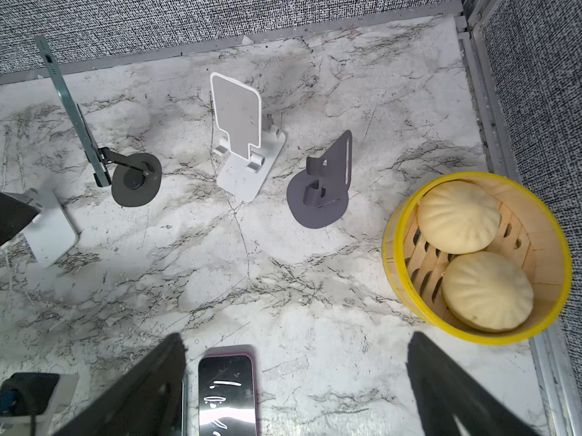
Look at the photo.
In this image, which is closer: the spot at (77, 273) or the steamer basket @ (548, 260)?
steamer basket @ (548, 260)
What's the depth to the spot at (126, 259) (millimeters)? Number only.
361
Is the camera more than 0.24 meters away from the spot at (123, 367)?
yes
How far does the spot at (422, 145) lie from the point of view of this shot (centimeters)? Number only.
33
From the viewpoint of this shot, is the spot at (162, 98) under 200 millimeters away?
no
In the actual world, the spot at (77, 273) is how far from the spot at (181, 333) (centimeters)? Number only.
19
